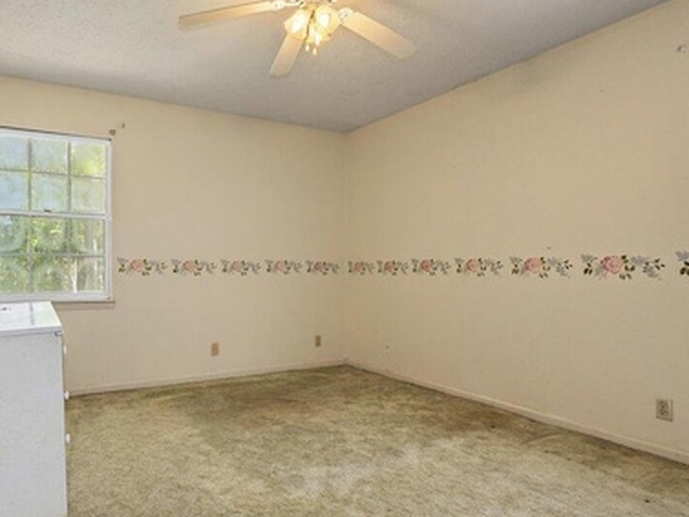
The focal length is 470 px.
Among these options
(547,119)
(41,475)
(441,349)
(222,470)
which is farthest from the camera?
(441,349)

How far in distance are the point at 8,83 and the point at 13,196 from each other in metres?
0.83

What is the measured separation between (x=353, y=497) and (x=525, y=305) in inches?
75.7

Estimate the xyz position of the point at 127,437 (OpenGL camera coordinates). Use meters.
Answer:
(-1.29, -1.06, -2.56)

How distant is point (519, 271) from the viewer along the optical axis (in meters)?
3.46

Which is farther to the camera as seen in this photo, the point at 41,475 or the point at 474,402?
the point at 474,402

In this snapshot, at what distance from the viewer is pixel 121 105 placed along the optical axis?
11.7ft

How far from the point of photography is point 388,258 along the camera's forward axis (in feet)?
14.7

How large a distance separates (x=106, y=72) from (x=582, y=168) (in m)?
3.20

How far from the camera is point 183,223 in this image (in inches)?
154

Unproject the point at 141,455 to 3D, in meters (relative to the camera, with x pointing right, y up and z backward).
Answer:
(-1.09, -1.06, -2.33)

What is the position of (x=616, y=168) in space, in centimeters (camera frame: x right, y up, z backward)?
(150, 51, -301)

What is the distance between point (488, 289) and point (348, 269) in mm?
1650

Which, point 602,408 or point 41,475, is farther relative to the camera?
point 602,408

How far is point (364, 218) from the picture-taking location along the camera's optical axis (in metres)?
4.76

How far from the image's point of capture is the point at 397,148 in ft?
14.5

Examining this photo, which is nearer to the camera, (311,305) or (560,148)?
(560,148)

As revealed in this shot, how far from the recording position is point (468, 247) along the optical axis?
12.4 feet

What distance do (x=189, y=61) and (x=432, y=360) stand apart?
9.73 feet

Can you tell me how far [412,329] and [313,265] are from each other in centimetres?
117

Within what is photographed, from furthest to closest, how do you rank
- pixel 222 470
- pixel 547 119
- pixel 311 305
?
pixel 311 305
pixel 547 119
pixel 222 470

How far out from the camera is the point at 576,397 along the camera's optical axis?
3.16 metres

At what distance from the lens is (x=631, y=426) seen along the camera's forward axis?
292 cm
